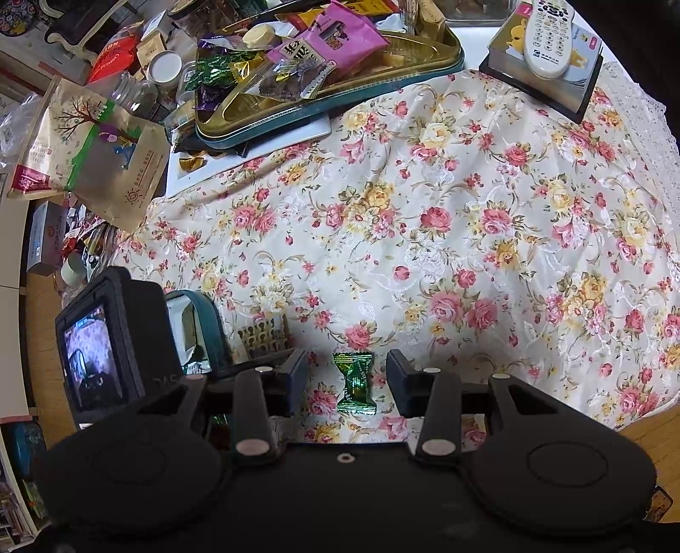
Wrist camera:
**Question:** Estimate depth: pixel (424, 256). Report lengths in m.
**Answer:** 0.269

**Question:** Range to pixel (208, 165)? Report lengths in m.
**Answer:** 0.335

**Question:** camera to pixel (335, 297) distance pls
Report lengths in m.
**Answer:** 0.288

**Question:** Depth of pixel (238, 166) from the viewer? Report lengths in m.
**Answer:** 0.325

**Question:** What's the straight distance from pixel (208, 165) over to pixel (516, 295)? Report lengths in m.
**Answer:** 0.354

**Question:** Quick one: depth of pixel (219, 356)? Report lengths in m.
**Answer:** 0.295

